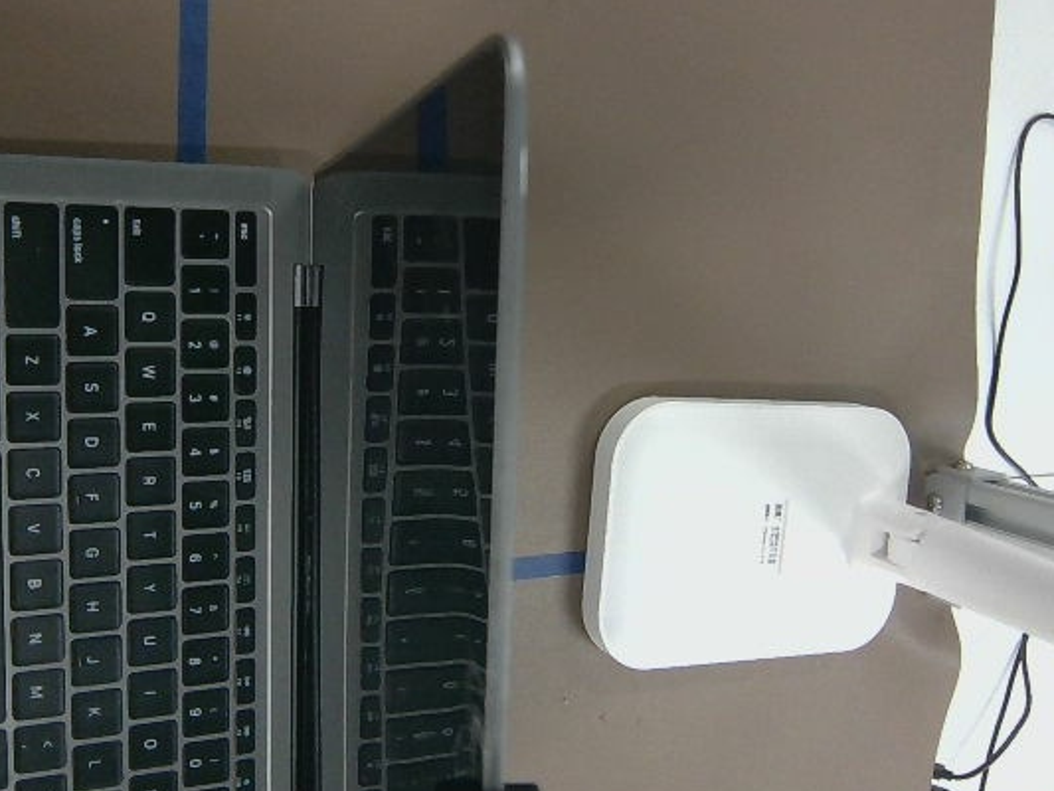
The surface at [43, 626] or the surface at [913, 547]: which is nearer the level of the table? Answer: The surface at [43, 626].
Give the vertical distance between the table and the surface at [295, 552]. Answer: 1.7 cm.
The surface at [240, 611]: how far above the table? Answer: 1.6 cm.
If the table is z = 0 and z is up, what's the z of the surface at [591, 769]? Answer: 0.0 cm.
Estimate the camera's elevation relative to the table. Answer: 34.3 cm.
